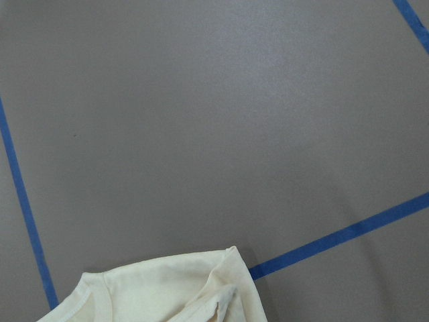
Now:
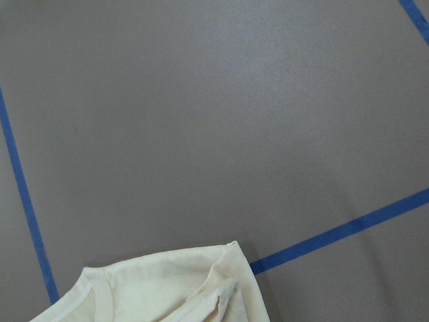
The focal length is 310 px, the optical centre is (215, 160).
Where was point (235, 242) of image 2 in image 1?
[234, 247]
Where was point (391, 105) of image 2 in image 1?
[389, 110]
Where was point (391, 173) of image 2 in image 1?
[390, 178]
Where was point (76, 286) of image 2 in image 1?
[75, 291]
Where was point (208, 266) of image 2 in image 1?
[207, 271]
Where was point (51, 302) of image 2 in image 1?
[50, 307]
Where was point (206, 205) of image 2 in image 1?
[205, 210]
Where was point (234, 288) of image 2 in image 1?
[233, 294]
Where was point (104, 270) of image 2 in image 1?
[103, 275]
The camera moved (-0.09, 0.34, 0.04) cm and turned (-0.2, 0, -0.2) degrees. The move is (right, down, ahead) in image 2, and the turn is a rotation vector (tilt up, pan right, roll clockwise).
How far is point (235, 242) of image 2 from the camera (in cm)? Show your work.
In image 1: (234, 247)
Lens distortion: small
Without the rotation = (234, 247) rotated by (0.2, 0, 0.2) degrees = (234, 246)
Shift in y = 246 - 242 = 4 px, too small to triangulate
Depth by eye ≈ 25.7 cm
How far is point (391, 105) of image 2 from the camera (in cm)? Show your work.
In image 1: (389, 110)
Lens distortion: small
Without the rotation = (389, 110) rotated by (0.2, 0, 0.2) degrees = (389, 109)
Shift in y = 109 - 105 = 4 px, too small to triangulate
Depth by eye ≈ 25.4 cm
